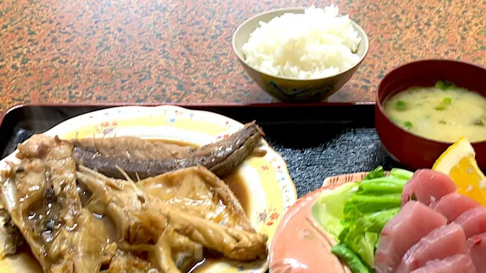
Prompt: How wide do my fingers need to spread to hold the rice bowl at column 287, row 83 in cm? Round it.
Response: 11 centimetres

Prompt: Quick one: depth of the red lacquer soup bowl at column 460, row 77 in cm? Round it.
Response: 62 centimetres

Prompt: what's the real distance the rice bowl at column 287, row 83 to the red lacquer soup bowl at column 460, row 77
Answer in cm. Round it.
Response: 15 centimetres

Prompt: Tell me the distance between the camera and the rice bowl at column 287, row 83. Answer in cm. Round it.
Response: 62 centimetres

